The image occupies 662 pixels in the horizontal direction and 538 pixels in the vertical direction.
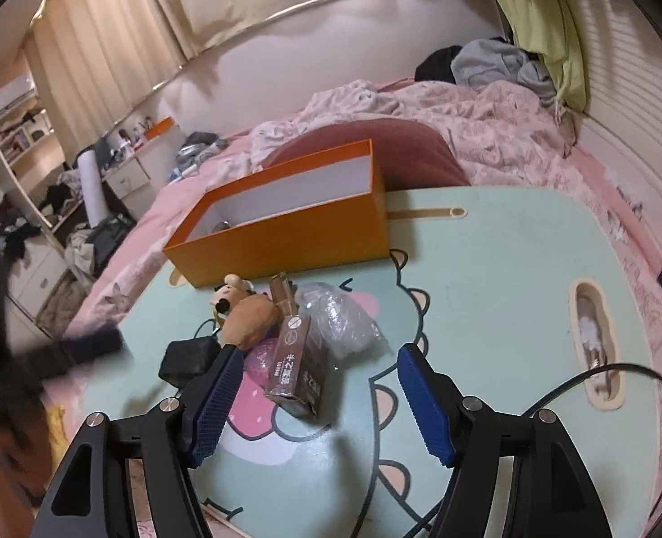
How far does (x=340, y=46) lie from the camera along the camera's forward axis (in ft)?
3.160

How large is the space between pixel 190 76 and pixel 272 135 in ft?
2.796

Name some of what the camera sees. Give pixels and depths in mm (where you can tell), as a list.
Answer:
- brown plush (250, 319): 194 mm
- black block (187, 359): 190 mm
- crumpled clear bag (336, 319)
- brownish tube (282, 291): 229 mm
- brown carton (295, 368): 145 mm
- orange box (284, 235): 230 mm

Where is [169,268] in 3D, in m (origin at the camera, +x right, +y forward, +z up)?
(-0.253, 0.382, 0.003)

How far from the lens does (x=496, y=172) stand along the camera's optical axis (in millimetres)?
410

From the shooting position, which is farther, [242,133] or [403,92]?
[242,133]

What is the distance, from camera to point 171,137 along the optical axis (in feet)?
4.248

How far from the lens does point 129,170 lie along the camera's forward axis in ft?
3.761

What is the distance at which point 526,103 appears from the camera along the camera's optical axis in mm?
578

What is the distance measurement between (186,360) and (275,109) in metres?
1.401

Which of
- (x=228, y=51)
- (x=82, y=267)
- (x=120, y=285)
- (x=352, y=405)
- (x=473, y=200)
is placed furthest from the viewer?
(x=82, y=267)

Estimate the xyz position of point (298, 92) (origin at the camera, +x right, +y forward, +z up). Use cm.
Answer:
(-15.1, 116.7, 87.6)

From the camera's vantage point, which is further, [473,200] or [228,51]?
[228,51]

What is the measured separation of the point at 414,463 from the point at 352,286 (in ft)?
0.480

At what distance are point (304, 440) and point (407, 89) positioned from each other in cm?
106.8

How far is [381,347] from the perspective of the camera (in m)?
0.183

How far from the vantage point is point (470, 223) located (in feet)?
0.784

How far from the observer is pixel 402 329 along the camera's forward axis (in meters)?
0.187
